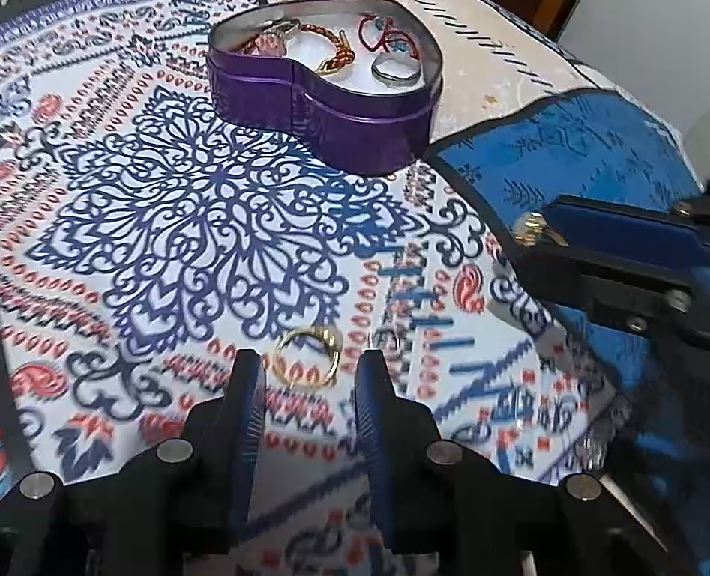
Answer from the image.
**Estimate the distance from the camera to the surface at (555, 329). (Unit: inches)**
I'd say 6.0 in.

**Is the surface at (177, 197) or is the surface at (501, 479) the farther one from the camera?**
The surface at (177, 197) is deeper.

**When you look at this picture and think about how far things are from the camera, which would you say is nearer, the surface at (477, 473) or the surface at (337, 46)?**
The closer one is the surface at (477, 473).

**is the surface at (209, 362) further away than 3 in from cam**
Yes.

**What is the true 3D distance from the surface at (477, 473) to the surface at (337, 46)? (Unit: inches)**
~7.2 in

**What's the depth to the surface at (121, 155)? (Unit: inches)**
Somewhere near 6.2 in.

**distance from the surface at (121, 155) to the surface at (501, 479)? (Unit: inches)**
Estimated: 6.6 in.

